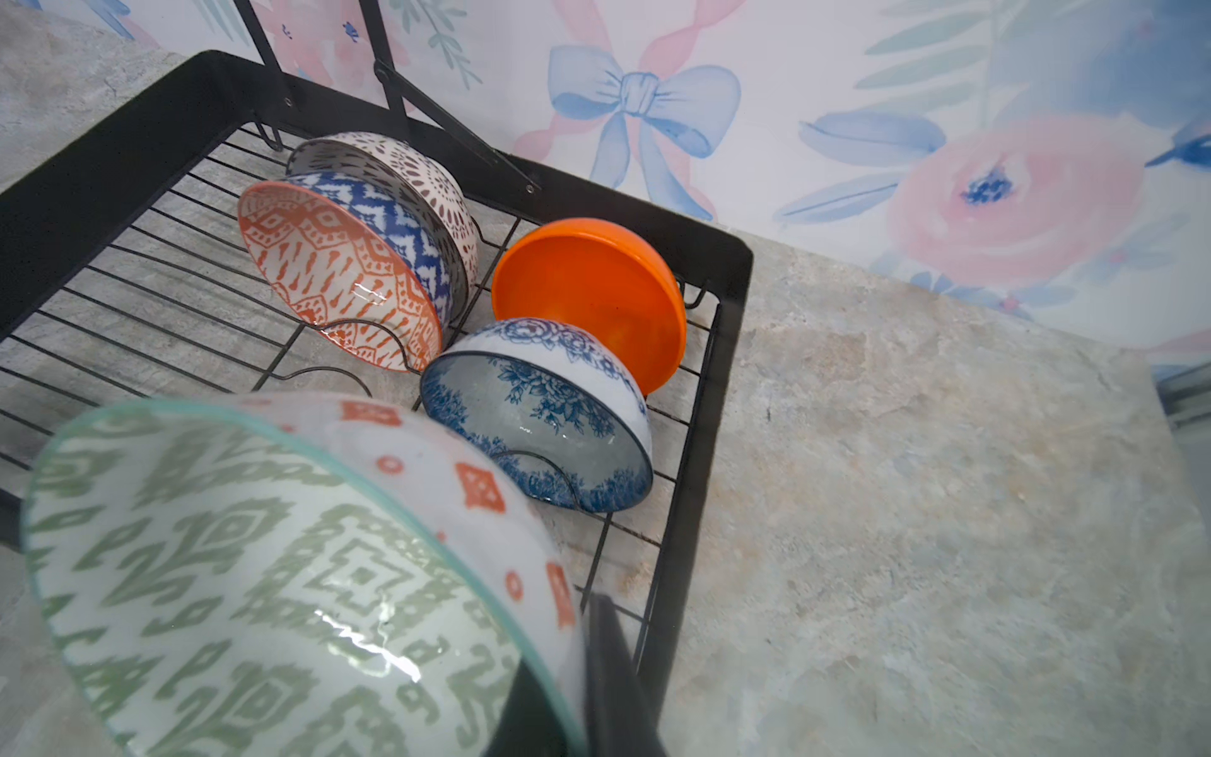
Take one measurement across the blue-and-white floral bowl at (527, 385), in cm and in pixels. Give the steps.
Real size ≈ 10.8 cm
Edges: (464, 338), (650, 488)
Size in the image = sqrt((650 - 464)^2 + (488 - 338)^2) = 239 px
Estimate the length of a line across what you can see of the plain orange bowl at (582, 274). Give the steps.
Real size ≈ 10.2 cm
Edges: (511, 247), (686, 338)
Size in the image = sqrt((686 - 511)^2 + (338 - 247)^2) = 197 px
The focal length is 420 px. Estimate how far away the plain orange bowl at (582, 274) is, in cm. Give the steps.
Distance from the camera = focal length * real size / size in the image = 420 * 10.2 / 197 = 21.7 cm
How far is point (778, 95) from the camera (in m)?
0.291
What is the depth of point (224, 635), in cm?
11.2
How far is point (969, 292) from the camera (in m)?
0.360
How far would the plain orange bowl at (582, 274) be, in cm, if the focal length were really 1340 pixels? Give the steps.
Distance from the camera = focal length * real size / size in the image = 1340 * 10.2 / 197 = 69.4 cm
